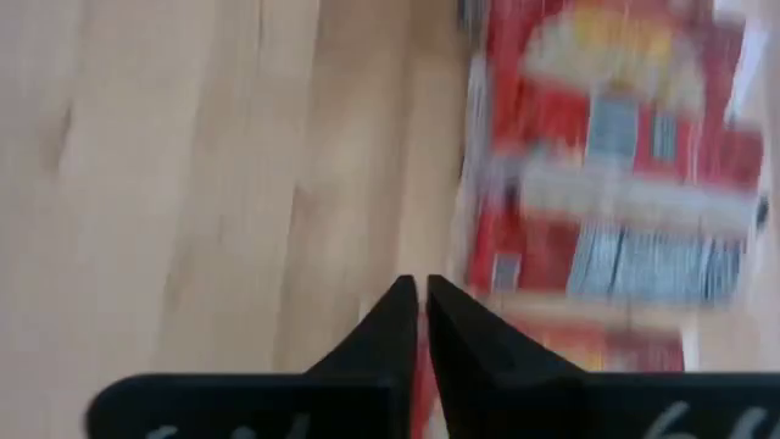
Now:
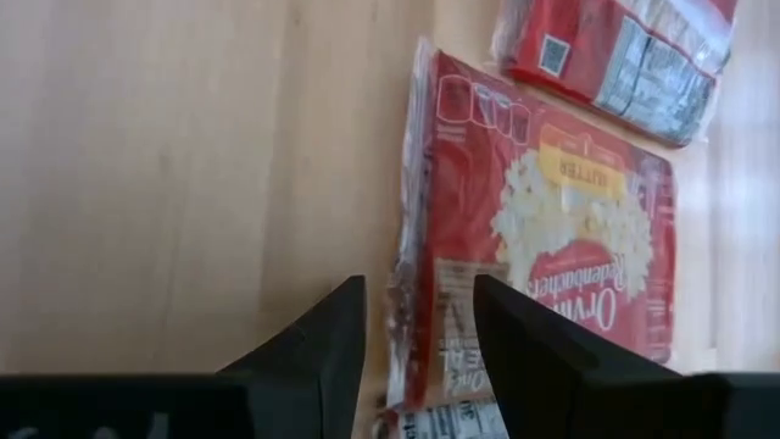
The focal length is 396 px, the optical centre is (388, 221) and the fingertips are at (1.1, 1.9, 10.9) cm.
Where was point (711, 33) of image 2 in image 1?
[721, 204]
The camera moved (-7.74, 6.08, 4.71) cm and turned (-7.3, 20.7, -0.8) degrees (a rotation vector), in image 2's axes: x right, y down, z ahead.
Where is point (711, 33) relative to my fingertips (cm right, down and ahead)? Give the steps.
In image 1: (721, 204)
Lens distortion: small
Corrected for the turn = (721, 204) rotated by (7.3, -20.7, 0.8) degrees = (530, 164)
Parallax in x = 530 - 711 = -181 px
Pixels from centre = 530 - 388 = 142 px
Depth = (focal length · move right - pixels from centre · move ahead) / parallax = (396 · (-7.74) - 142 · 4.71) / (-181) = (-3065.04 - 668.82) / (-181) = -3733.86 / (-181) = 20.6 cm
Right of the camera ≈ 17.0 cm
Down from the camera ≈ -10.0 cm
Offset = (right, down, depth) - fingertips = (17.0, -10.0, 20.6) - (1.1, 1.9, 10.9) = (15.9, -11.9, 9.7) cm
Would closing now pinch that exact spot? no
